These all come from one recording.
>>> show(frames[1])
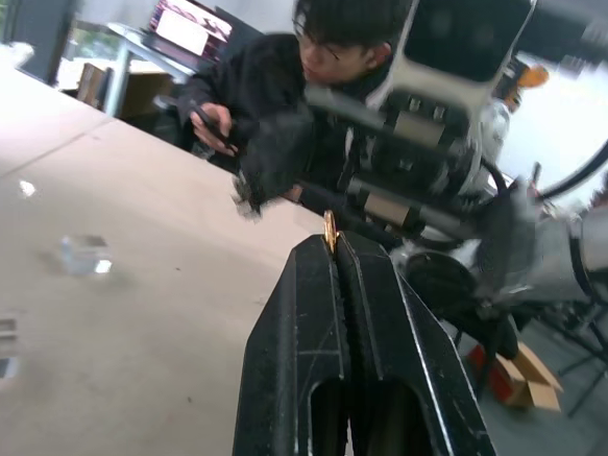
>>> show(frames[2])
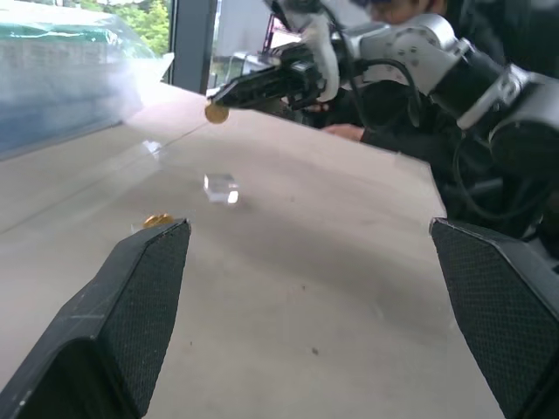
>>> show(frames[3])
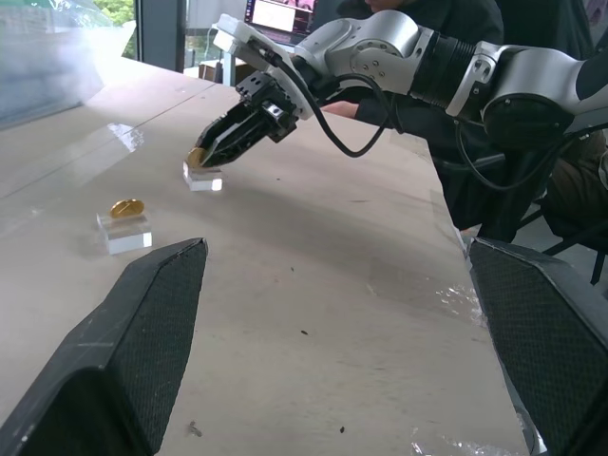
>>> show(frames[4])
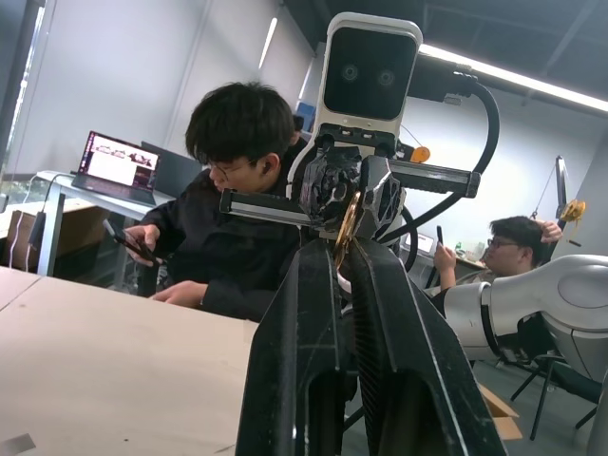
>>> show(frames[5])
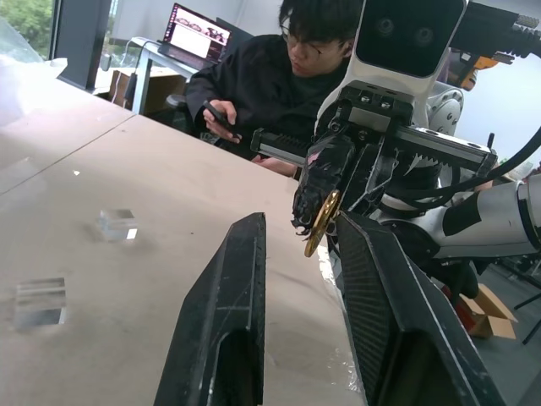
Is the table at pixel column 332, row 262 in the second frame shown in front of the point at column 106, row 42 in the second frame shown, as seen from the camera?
yes
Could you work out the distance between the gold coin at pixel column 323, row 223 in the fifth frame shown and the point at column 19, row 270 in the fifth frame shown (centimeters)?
26.0 cm
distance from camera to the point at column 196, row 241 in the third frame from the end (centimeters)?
9.7 cm
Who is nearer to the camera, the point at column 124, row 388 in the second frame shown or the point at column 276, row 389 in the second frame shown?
the point at column 124, row 388 in the second frame shown
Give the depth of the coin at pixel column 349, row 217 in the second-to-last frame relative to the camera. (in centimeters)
10.1 cm
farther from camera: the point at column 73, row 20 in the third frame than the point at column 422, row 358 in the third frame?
yes
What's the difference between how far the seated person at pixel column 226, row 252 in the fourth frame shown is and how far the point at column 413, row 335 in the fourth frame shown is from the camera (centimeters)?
82.5 cm
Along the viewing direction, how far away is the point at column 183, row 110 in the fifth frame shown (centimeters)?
91.6 cm
